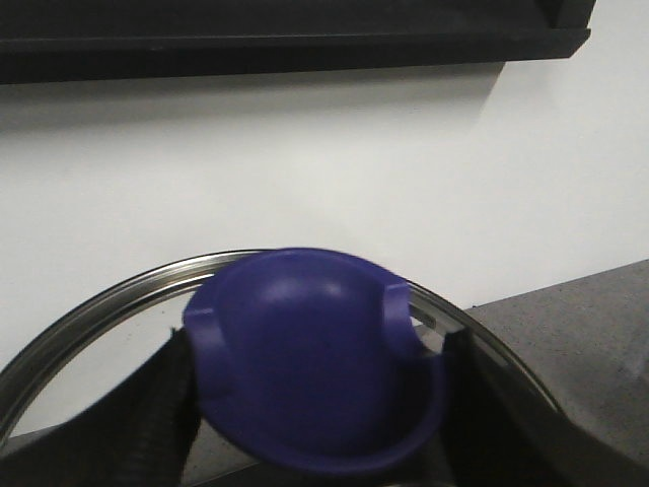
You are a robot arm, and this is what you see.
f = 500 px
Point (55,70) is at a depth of 26.0 centimeters.
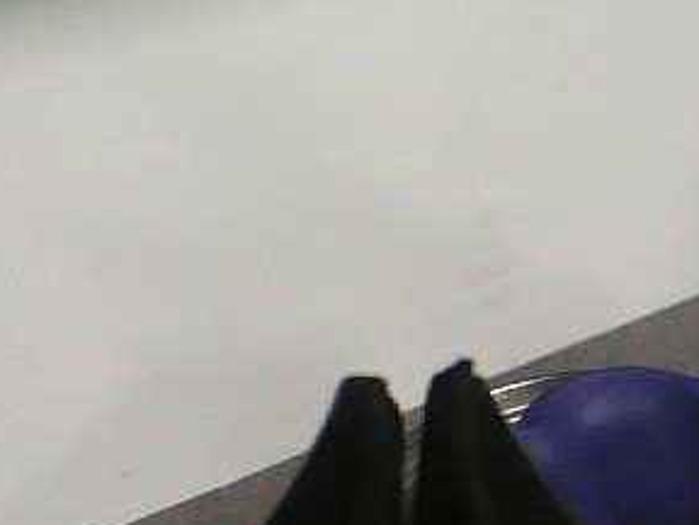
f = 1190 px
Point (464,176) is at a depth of 55.5 centimeters.
